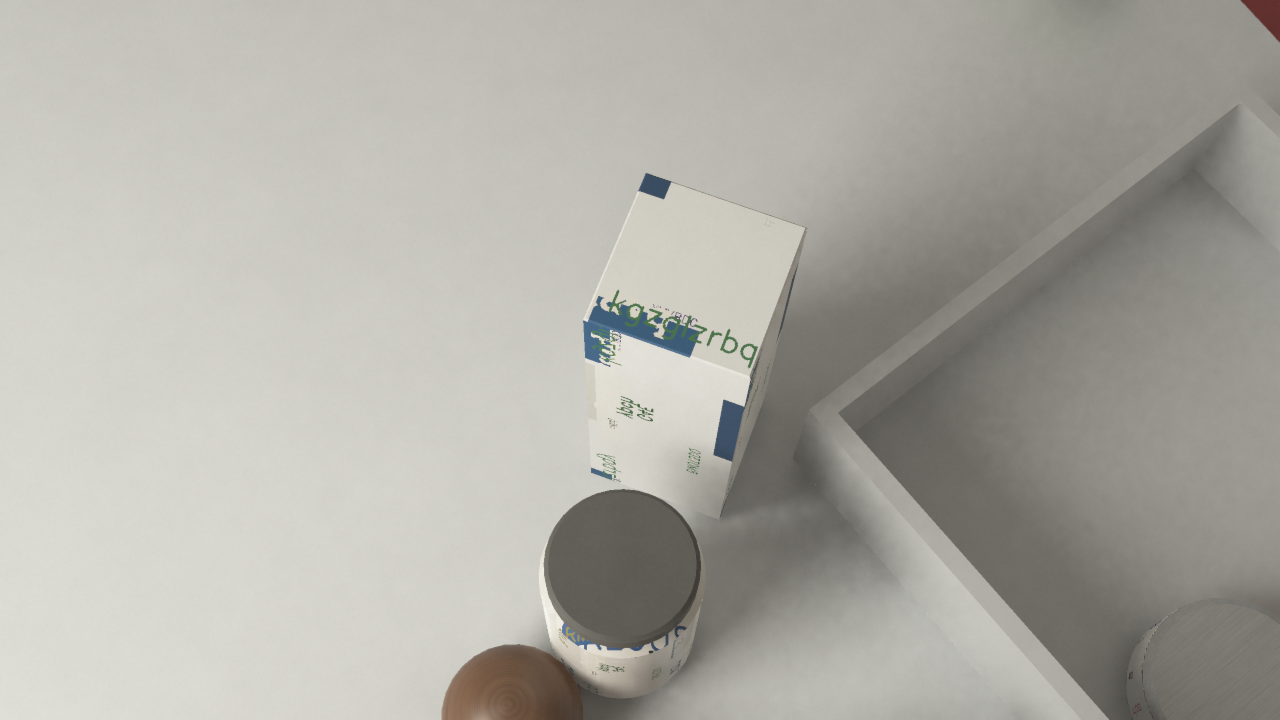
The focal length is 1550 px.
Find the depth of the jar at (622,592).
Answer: ~65.7 cm
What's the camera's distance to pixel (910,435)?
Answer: ~81.9 cm
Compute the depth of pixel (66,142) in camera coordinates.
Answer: ~88.1 cm
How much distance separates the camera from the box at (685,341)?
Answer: ~61.9 cm
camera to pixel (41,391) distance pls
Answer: ~82.5 cm
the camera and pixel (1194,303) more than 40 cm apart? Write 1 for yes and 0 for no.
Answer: 1
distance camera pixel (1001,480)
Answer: ~81.1 cm
